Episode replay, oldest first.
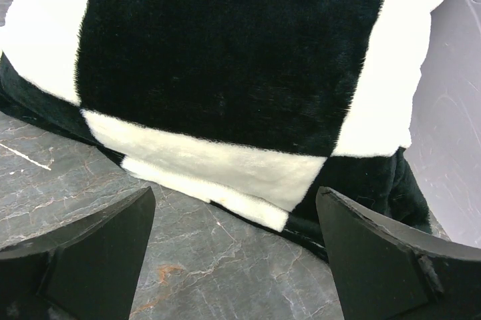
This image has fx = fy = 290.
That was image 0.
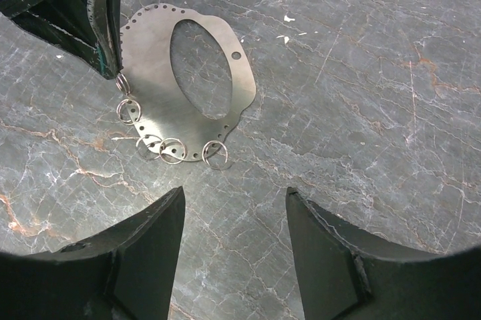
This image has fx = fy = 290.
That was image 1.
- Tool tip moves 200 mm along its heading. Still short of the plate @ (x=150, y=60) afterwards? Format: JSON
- {"result": false}
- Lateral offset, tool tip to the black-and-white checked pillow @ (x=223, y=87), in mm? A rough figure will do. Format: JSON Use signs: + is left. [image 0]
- {"left_mm": 7}
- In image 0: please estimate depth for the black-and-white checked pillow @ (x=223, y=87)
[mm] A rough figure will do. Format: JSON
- {"result_mm": 167}
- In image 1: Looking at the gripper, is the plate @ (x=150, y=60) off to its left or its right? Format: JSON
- {"result": "left"}
